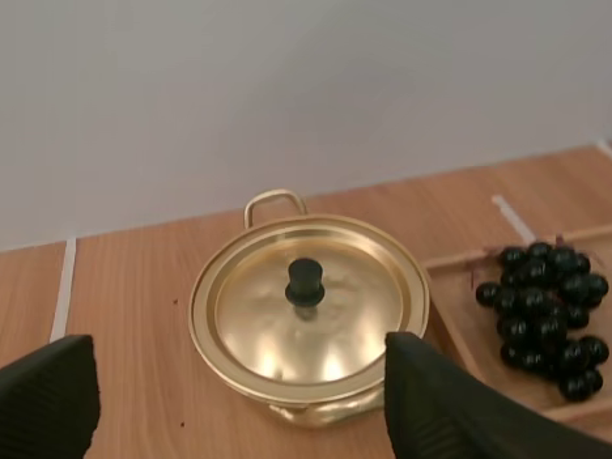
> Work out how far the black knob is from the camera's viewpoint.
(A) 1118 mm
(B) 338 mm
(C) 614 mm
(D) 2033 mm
B
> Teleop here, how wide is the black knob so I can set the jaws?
23 mm
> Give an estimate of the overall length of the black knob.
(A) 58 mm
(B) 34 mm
B
